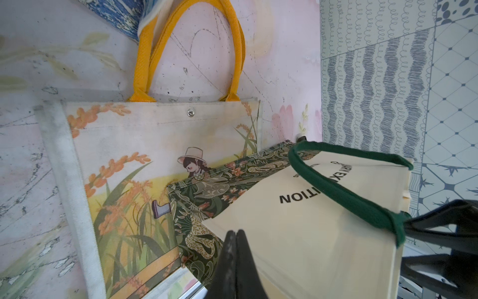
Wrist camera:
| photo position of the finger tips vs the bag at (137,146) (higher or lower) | lower |
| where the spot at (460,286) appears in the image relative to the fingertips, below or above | below |
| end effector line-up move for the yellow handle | 107 mm to the left / 77 mm up |
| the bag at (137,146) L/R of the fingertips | left |
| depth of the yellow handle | 203 mm |
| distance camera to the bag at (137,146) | 210 mm |
